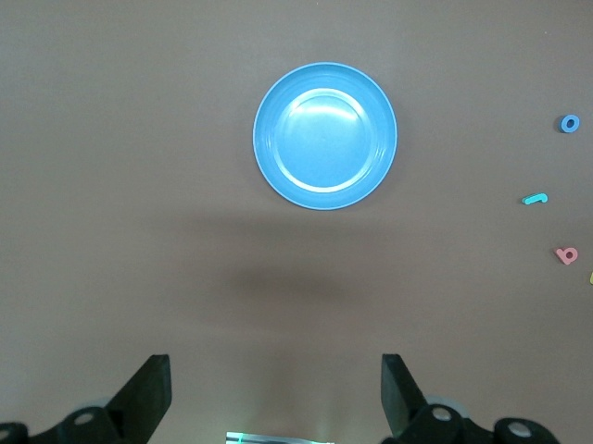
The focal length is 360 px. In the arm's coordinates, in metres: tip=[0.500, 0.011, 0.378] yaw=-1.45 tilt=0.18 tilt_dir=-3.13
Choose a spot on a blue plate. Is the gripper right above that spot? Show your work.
Blue plate: at (326, 129)
Going straight down, the gripper lands at: (296, 203)
Offset right in the image ~ 0.044 m
Offset up in the image ~ 0.101 m
Image right, in the arm's axes = (cos(yaw), sin(yaw)) = (cos(-1.45), sin(-1.45)) = (0.121, -0.993)
Image up, in the arm's axes = (-sin(yaw), cos(yaw)) = (0.993, 0.121)
Move = offset right * image right + offset up * image up = 0.044 * (0.121, -0.993) + 0.101 * (0.993, 0.121) = (0.106, -0.031) m
Goal = tip + move = (0.500, 0.011) + (0.106, -0.031) = (0.606, -0.020) m
Length of the move = sqrt(0.106**2 + (-0.031)**2) = 0.110 m
Lined up (within 0.02 m)? 0.110 >= 0.02, so no
